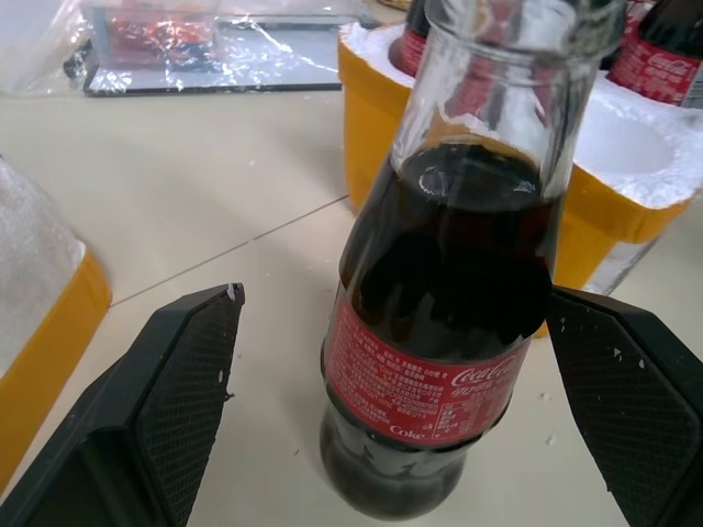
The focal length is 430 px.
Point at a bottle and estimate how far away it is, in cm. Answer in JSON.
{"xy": [447, 262], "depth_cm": 8.1}
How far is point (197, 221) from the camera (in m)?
0.262
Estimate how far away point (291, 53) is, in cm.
41.0
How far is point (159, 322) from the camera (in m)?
0.074
